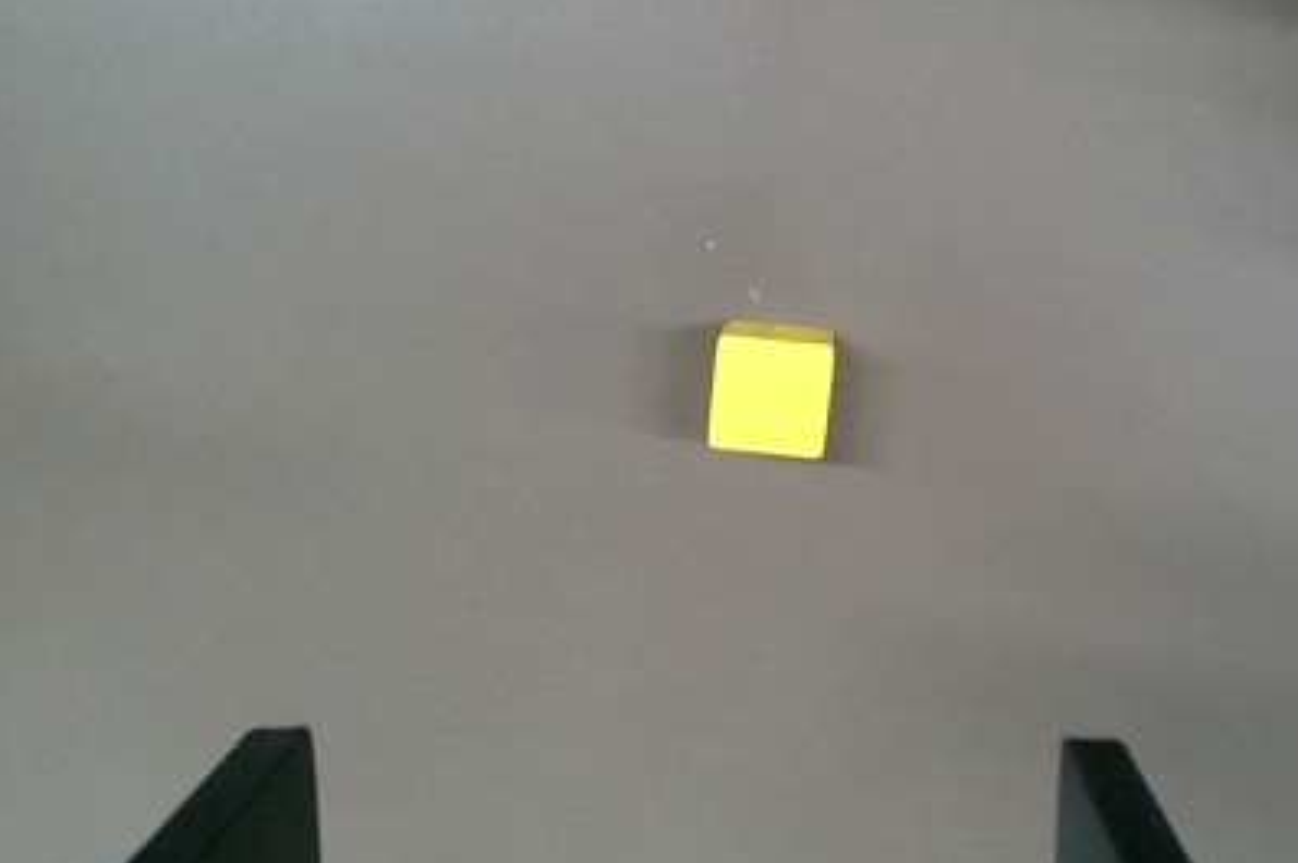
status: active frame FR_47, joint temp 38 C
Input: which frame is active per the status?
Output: The active frame is FR_47.
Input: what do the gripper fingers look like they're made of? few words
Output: Probably black plastic
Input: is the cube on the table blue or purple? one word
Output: Yellow
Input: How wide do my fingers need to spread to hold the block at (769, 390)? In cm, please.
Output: 5.2 cm.
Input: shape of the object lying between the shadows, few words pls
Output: A cube with slightly rounded edges
